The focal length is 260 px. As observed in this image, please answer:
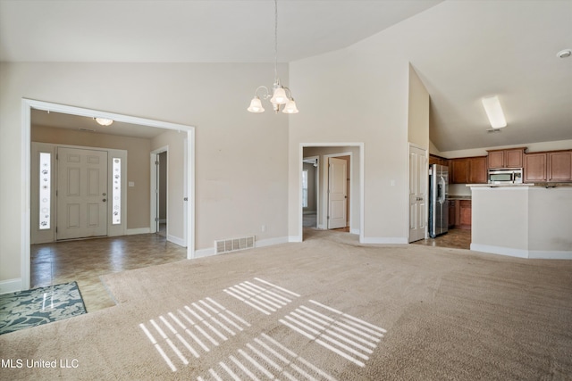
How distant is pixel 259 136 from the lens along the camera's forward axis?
521 cm

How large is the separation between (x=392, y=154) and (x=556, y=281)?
3069 millimetres

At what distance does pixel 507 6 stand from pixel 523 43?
35.3 inches

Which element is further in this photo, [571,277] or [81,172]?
[81,172]

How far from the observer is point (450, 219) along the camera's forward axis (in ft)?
25.8

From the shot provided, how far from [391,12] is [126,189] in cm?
695

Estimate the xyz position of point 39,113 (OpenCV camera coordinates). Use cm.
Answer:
(-465, -145, 492)

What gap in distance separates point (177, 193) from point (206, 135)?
6.08ft

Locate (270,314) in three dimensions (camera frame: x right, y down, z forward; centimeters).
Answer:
(-14, 113, 237)

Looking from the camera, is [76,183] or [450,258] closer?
[450,258]

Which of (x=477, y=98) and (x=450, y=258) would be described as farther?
(x=477, y=98)

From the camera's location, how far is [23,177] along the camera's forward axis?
2.94 m

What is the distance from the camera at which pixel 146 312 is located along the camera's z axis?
2.41 metres

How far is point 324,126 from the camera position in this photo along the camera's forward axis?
5.55 m

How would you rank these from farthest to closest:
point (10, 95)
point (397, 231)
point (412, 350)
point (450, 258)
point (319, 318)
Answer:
point (397, 231) → point (450, 258) → point (10, 95) → point (319, 318) → point (412, 350)

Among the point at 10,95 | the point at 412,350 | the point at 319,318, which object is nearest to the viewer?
the point at 412,350

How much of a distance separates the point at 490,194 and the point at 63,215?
28.9 ft

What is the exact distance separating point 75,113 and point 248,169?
2.67 m

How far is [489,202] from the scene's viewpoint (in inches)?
184

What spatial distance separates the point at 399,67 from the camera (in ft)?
17.3

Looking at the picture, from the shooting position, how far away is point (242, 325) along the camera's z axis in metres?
2.19

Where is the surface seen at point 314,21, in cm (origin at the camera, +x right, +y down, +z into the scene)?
(42, -252, 388)

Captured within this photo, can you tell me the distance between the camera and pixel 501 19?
13.3 ft
